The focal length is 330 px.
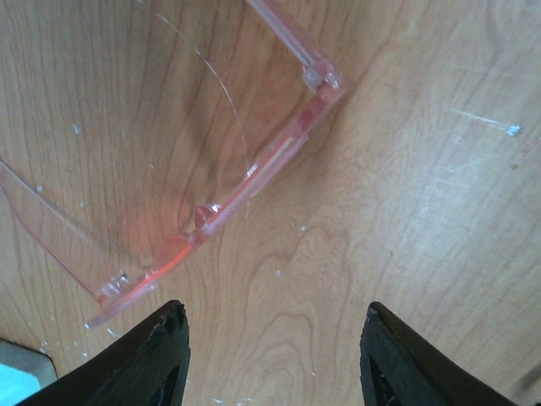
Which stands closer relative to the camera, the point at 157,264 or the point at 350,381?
the point at 157,264

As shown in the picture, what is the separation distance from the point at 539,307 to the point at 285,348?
127 millimetres

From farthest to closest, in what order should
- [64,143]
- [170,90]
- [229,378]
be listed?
1. [229,378]
2. [64,143]
3. [170,90]

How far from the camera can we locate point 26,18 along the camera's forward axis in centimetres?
11.6

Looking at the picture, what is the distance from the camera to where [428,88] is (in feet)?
0.335

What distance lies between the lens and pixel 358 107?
11.0 cm

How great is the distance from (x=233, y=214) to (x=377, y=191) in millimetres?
61

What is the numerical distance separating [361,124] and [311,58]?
2.7 cm

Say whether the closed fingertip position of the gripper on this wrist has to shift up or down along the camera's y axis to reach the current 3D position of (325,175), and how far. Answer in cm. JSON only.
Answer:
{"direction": "up", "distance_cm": 4.2}

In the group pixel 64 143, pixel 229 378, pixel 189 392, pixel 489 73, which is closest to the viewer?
pixel 489 73

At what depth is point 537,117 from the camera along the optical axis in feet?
0.328

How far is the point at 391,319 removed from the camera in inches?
3.13

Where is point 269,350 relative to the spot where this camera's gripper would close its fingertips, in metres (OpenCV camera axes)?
(-0.002, 0.058, 0.104)

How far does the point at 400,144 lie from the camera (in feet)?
0.372

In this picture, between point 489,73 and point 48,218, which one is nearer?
point 489,73

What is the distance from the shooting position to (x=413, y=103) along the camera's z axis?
4.15 inches

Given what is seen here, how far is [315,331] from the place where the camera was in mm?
180

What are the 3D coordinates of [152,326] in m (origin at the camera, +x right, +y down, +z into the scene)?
(-0.027, 0.028, 0.075)

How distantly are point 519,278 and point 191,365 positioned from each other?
202mm

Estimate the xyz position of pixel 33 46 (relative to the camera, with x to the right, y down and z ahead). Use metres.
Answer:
(-0.088, -0.058, 0.122)

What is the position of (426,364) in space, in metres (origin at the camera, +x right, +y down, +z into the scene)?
(0.029, 0.030, 0.060)

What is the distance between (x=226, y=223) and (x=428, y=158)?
0.087 m

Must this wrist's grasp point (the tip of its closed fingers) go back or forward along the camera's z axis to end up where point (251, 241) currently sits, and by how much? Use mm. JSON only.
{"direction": "forward", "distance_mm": 57}

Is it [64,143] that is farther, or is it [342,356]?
[342,356]

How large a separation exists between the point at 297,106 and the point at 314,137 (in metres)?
0.013

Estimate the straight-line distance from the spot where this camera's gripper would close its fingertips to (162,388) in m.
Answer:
0.034

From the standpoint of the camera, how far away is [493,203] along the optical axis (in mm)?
118
